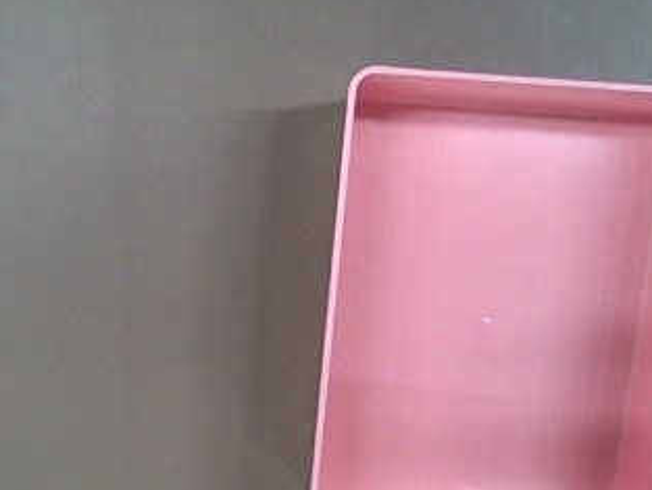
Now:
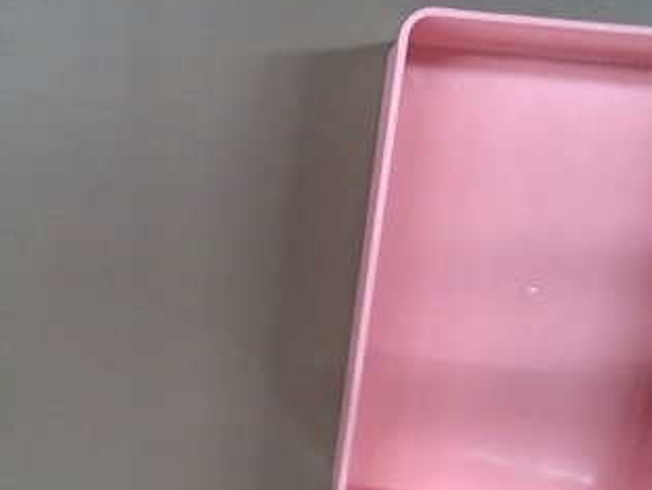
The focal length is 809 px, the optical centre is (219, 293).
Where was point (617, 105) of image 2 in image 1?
[553, 152]
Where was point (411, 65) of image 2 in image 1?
[364, 119]
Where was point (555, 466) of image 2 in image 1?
[517, 487]
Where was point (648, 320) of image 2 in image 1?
[595, 347]
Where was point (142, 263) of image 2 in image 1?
[128, 303]
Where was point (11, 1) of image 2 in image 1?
[9, 69]
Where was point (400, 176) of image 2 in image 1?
[361, 219]
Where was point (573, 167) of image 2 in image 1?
[517, 209]
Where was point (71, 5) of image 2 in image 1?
[63, 72]
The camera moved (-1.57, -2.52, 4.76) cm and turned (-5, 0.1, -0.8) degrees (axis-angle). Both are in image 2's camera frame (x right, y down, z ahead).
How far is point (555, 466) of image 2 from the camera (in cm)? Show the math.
Same point in image 1: (517, 487)
Lens distortion: small
With the camera's turn undone = (517, 487) rotated by (5, -0.1, 0.8) degrees = (508, 418)
Disparity in y = 418 - 466 = -48 px
Pixels from centre = 418 - 293 = 125 px
Depth = (focal length * move down - pixels from centre * move ahead) / disparity = (809 * (-2.52) - 125 * 4.76) / (-48) = (-2038.68 - 595) / (-48) = -2633.68 / (-48) = 54.9 cm
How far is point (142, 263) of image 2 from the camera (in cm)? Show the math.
Same point in image 1: (128, 303)
Lens distortion: small
With the camera's turn undone = (128, 303) rotated by (5, -0.1, 0.8) degrees = (127, 231)
Disparity in y = 231 - 263 = -32 px
Pixels from centre = 231 - 293 = -62 px
Depth = (focal length * move down - pixels from centre * move ahead) / disparity = (809 * (-2.52) - (-62) * 4.76) / (-32) = (-2038.68 - (-295.12)) / (-32) = -1743.56 / (-32) = 54.5 cm
